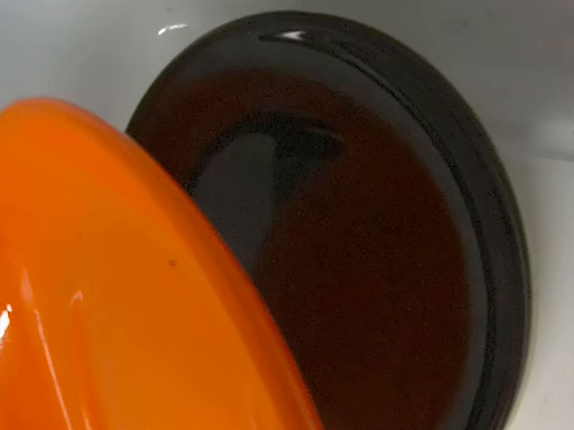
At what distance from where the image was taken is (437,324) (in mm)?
151

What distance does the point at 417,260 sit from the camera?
0.153 m

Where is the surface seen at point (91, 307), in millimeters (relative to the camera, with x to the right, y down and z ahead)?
(-46, 22, 149)

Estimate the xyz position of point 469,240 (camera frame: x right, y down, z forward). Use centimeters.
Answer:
(4.6, 0.7, 14.3)

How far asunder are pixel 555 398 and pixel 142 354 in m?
0.112

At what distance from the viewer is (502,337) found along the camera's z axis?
142 millimetres

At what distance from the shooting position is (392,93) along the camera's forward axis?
0.494 ft

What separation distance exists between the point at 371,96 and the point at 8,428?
126mm

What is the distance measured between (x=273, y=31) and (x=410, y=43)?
0.132 ft

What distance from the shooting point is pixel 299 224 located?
17.5cm

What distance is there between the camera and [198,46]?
0.187 meters

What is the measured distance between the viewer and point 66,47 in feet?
0.729

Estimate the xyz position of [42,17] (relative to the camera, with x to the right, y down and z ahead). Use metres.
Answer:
(-0.078, -0.059, 0.214)

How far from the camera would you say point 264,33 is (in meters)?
0.171

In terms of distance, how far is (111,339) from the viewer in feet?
0.484
